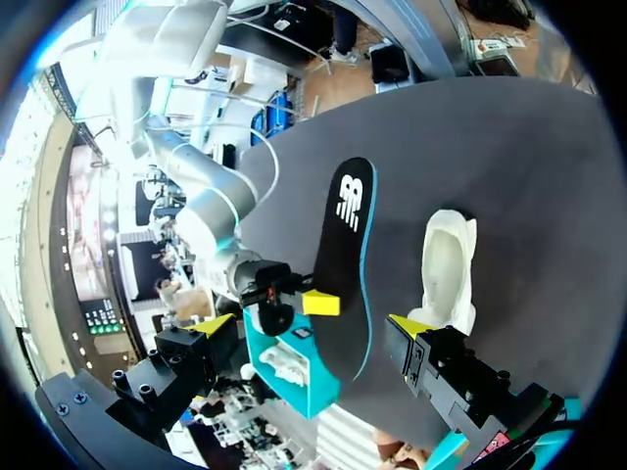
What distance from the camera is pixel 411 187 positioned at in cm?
37.6

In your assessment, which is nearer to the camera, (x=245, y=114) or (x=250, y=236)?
(x=250, y=236)

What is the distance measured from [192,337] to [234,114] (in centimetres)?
372.8

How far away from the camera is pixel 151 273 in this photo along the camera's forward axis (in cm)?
477.4

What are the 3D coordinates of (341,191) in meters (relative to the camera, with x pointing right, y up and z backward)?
(0.029, 0.048, -0.200)

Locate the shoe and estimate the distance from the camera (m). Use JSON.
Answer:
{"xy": [445, 264], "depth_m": 0.308}

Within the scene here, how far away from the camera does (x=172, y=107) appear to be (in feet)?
9.206

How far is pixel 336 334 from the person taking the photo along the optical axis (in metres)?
0.205

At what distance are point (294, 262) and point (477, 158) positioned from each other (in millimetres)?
591

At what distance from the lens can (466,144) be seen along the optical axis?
27.5 centimetres

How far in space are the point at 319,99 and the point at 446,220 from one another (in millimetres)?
1740

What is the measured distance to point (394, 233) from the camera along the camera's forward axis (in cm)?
41.7

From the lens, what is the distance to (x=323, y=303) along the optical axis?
202 millimetres

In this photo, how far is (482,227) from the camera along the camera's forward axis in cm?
27.6

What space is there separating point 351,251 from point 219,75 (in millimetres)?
2909

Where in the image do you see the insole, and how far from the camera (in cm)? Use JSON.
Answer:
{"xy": [347, 245], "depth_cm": 19.0}

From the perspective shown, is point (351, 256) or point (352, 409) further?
point (352, 409)

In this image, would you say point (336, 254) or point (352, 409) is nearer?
point (336, 254)

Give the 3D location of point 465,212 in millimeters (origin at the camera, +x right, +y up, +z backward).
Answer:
(280, 49, -298)
